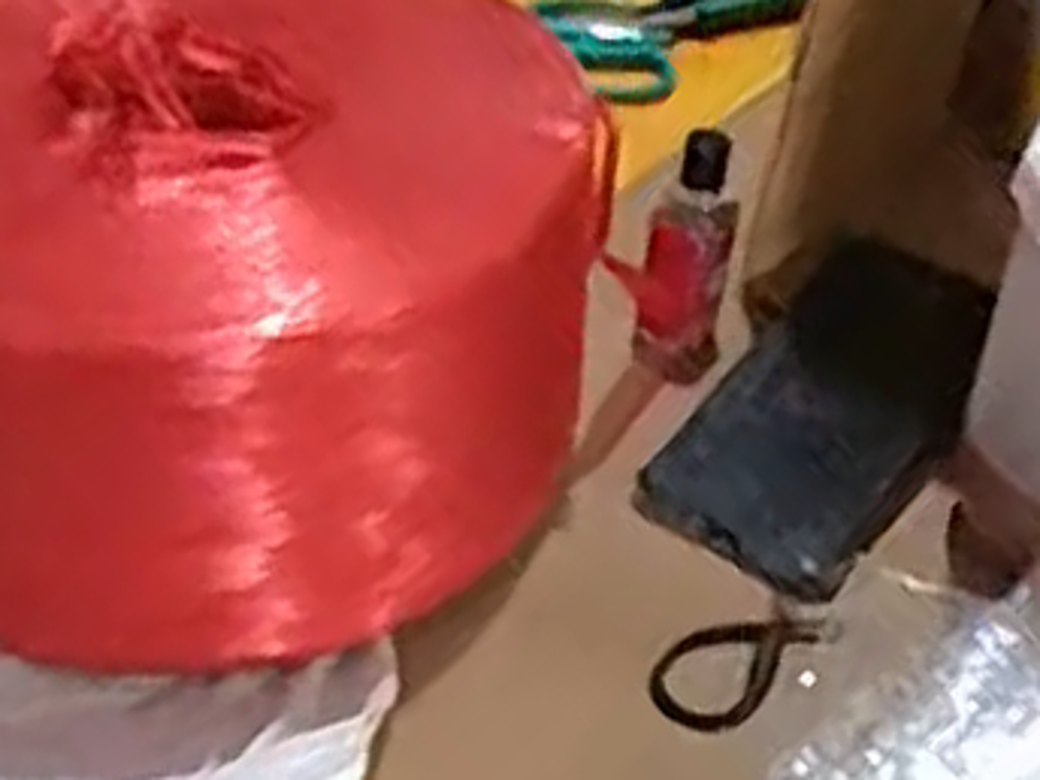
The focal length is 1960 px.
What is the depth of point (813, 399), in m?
0.702
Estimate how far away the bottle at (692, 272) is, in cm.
72.3
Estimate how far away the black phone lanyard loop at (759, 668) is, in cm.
62.5
